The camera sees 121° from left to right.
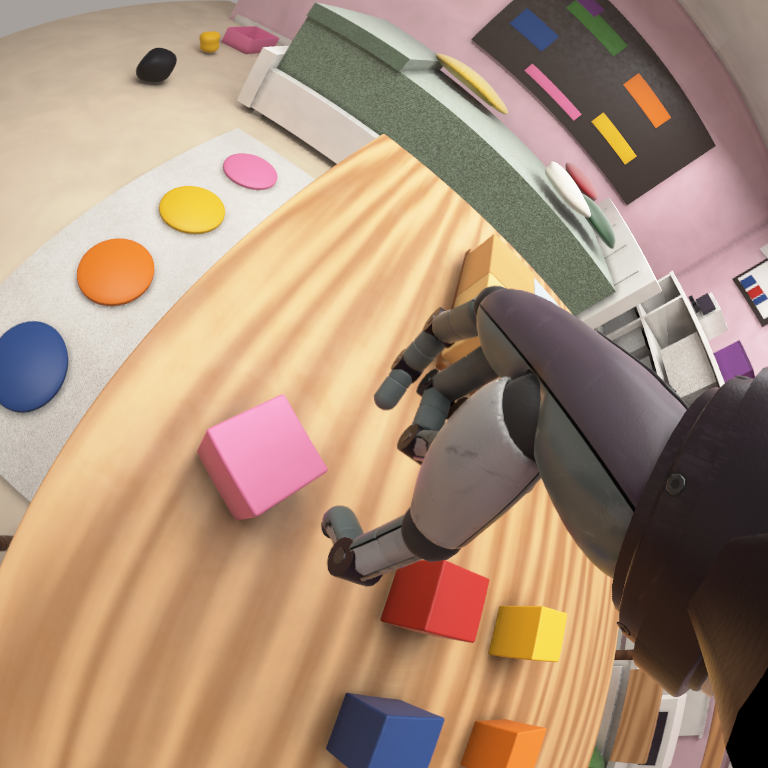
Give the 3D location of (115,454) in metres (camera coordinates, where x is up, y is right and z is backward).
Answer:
(-0.045, -0.172, -0.186)

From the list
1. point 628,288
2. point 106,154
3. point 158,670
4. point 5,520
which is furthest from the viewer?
point 628,288

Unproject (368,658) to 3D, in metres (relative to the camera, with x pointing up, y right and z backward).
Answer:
(-0.212, -0.012, -0.225)

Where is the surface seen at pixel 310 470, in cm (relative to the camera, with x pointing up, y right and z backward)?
(-5.1, -4.3, -20.7)

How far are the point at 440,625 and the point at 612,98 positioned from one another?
358.7 centimetres

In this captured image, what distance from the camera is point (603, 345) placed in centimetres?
7.5

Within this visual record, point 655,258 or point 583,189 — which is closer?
point 583,189

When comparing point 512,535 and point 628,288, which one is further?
point 628,288

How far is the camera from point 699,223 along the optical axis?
2.38m

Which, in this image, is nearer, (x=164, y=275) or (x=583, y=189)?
(x=164, y=275)

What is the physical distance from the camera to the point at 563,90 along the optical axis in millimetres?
2051

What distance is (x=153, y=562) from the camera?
6.88 inches

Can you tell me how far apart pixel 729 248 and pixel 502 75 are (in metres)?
2.83

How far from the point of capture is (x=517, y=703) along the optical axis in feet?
0.90

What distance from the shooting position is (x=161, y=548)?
18.2 cm

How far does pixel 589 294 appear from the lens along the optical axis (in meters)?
1.95

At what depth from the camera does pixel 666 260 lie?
2834 mm

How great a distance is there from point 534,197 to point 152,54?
7.373 feet

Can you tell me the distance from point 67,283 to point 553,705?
147.2cm

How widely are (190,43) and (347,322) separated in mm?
3135

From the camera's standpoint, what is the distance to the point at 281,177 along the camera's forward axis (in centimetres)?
150.0

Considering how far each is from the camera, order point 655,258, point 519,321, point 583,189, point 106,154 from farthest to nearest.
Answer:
point 655,258, point 583,189, point 106,154, point 519,321

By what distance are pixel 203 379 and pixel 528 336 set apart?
0.23 meters
